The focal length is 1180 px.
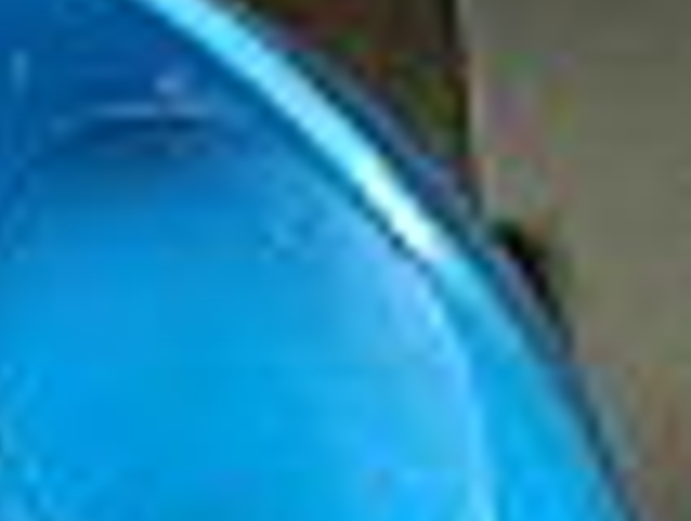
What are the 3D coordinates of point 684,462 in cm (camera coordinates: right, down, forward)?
(12.7, 7.6, 43.7)

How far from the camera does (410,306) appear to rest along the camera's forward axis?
0.499 ft

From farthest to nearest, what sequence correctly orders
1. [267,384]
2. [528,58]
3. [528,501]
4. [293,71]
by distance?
[528,58], [267,384], [528,501], [293,71]

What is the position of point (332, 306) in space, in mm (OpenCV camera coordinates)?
(-2, 6, 159)

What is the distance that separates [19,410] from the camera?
0.619 ft

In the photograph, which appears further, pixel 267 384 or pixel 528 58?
pixel 528 58

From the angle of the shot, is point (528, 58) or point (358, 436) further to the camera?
point (528, 58)

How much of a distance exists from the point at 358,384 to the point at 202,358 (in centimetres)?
2.6

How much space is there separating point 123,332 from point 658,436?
31.0 cm

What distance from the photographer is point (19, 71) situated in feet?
0.506

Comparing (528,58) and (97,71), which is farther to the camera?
(528,58)

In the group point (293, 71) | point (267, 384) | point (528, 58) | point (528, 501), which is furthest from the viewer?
point (528, 58)

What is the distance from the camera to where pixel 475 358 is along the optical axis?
0.095 m

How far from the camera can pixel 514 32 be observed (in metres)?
0.479

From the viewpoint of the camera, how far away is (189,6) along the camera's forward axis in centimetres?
9.8

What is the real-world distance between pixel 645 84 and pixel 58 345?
0.324 m

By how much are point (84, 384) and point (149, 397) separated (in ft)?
0.039

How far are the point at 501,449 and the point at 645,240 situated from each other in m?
0.319

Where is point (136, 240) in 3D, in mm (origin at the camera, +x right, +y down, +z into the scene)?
(-30, -3, 172)

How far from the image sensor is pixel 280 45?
0.326ft

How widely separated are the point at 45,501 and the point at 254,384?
4.6 cm

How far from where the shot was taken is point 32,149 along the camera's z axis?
0.566ft

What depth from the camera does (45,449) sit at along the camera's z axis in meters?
0.189
